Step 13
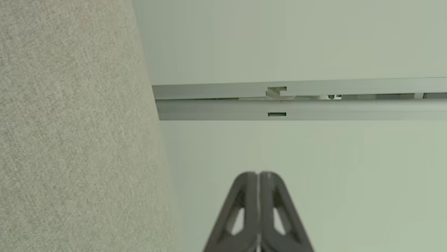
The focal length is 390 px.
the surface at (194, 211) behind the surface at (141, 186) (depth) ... 52 cm
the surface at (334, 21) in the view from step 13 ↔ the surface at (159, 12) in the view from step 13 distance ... 29 cm
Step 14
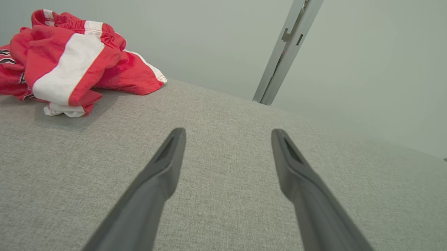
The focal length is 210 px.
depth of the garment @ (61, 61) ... 23 cm
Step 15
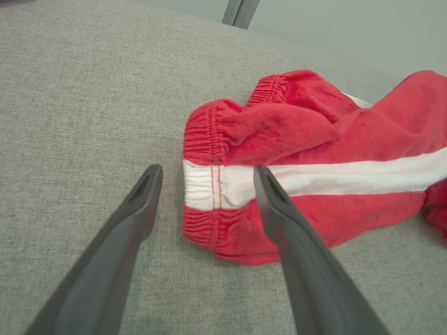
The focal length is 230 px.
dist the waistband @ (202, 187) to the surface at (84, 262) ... 6 cm
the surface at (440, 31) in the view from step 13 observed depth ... 61 cm
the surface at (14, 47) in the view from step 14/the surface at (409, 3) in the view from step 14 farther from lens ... the surface at (409, 3) in the view from step 14
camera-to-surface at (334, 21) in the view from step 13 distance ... 64 cm
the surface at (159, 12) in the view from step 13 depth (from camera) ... 68 cm
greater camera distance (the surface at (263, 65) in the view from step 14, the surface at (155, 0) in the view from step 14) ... the surface at (263, 65) in the view from step 14
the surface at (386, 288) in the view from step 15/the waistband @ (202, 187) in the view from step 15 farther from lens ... the surface at (386, 288) in the view from step 15
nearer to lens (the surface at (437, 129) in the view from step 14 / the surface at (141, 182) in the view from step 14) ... the surface at (141, 182) in the view from step 14
